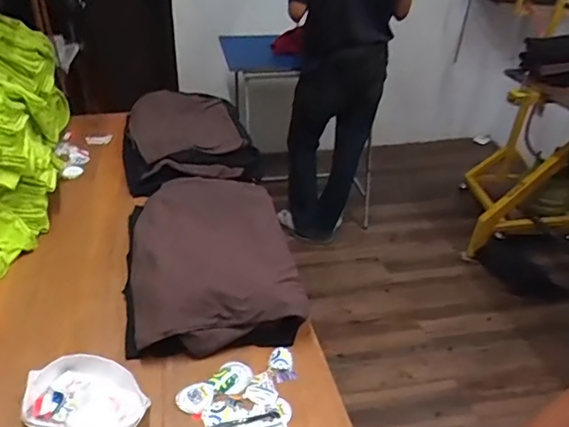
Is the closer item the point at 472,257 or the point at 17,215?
the point at 17,215

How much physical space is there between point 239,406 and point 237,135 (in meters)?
0.903

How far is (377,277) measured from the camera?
2.476m

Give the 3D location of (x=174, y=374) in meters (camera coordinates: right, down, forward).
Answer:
(-0.201, 0.293, 0.914)

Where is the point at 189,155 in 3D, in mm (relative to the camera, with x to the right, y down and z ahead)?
(-264, -156, 1443)

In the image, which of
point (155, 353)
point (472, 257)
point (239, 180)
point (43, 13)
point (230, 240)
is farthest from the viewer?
point (472, 257)

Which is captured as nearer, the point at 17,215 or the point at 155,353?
the point at 155,353

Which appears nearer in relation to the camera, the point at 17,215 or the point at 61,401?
the point at 61,401

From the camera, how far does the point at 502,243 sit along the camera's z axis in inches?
107.33

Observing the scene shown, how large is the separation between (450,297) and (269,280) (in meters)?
1.607

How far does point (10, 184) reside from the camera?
3.773ft

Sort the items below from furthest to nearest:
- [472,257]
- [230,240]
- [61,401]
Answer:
[472,257]
[230,240]
[61,401]

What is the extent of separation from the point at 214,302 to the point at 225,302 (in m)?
0.020

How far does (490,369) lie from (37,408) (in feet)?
5.812

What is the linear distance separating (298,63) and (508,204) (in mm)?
1284

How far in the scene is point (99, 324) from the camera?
971 mm

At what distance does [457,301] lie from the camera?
7.900ft

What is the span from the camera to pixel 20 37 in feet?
4.748

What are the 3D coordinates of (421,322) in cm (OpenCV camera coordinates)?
(58.6, 47.0, 223.4)

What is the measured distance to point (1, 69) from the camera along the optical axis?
1393mm

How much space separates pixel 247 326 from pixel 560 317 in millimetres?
1944

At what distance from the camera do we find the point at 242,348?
970mm

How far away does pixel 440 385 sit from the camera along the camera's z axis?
1946mm
